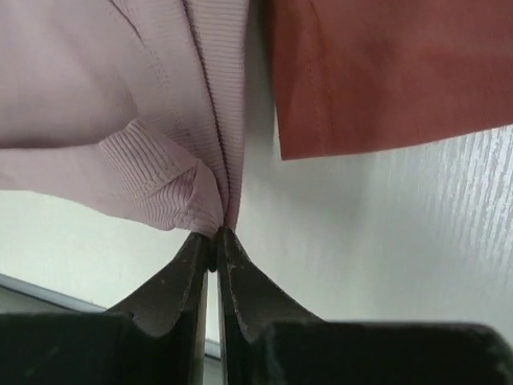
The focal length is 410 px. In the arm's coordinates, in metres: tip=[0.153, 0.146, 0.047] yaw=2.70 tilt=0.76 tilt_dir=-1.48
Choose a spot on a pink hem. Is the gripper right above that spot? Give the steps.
Pink hem: at (148, 161)
Going straight down, the gripper lands at: (249, 206)
Offset right in the picture ≈ -0.029 m
Offset up in the picture ≈ 0.023 m
Picture right, in the arm's axes = (cos(yaw), sin(yaw)) = (cos(2.70), sin(2.70)) = (-0.904, 0.427)
Picture up, in the arm's axes = (-sin(yaw), cos(yaw)) = (-0.427, -0.904)
Move = offset right * picture right + offset up * picture up = -0.029 * (-0.904, 0.427) + 0.023 * (-0.427, -0.904) = (0.016, -0.033) m
New position = tip + move = (0.153, 0.146) + (0.016, -0.033) = (0.169, 0.113) m
Length of the move = sqrt(0.016^2 + (-0.033)^2) = 0.037 m
Lined up (within 0.02 m)? 0.037 >= 0.02, so no
